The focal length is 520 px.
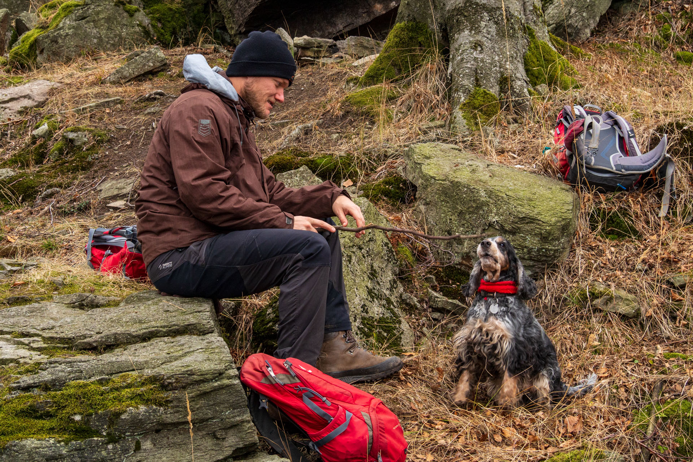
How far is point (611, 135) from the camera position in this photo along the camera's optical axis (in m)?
5.37

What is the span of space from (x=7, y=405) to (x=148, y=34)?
10106mm

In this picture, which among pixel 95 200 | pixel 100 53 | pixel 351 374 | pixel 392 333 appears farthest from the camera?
pixel 100 53

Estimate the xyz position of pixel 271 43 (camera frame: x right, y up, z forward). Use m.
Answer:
(-0.50, 1.23, 3.42)

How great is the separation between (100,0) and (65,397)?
10.4 m

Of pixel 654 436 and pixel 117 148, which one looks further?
pixel 117 148

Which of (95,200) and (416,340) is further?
(95,200)

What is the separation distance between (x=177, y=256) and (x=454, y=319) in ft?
8.99

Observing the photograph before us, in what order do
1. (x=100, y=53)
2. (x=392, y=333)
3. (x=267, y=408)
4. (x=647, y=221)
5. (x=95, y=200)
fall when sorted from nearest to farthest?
(x=267, y=408)
(x=392, y=333)
(x=647, y=221)
(x=95, y=200)
(x=100, y=53)

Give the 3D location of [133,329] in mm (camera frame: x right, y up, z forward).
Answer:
(-1224, -565, 2980)

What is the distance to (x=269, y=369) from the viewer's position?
9.59ft

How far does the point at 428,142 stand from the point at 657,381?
3.45m

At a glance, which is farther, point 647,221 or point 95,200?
point 95,200

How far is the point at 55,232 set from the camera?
6.03 metres

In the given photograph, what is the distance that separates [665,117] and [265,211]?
16.4 feet

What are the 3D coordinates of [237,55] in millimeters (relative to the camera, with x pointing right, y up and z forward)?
(-726, 1171, 3461)

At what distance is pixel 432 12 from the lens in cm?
727

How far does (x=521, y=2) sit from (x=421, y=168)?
339 centimetres

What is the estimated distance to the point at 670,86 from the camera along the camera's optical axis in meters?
7.01

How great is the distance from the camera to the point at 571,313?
480 centimetres

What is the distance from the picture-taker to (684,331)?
445cm

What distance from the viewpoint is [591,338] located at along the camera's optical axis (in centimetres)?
453

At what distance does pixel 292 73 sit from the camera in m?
3.57
